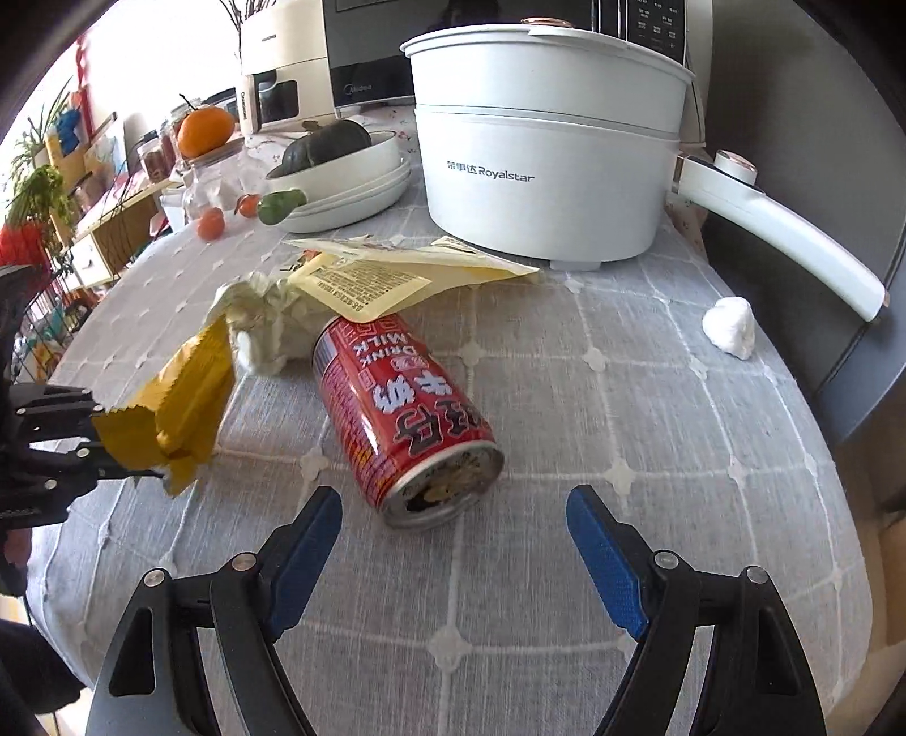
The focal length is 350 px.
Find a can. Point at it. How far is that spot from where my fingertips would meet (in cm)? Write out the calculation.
Where the fingertips would meet: at (458, 494), depth ≈ 12.9 cm
Can: at (404, 410), depth ≈ 11.1 cm
Forward = object depth − fingertip depth = 11.1 − 12.9 = -1.8 cm
Right of the fingertips ≈ -1.7 cm
Down from the fingertips ≈ -3.3 cm
Straight-line distance = √(forward² + right² + down²) = √((-1.8)² + (-1.7)² + (-3.3)²) = 4.1 cm
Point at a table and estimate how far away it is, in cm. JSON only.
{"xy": [623, 396], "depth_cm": 16.8}
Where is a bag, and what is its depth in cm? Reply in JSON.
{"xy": [181, 396], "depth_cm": 10.6}
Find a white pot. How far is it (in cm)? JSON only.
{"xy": [543, 148], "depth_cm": 16.5}
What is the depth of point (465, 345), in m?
0.196
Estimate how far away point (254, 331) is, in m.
0.155
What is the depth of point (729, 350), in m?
0.178
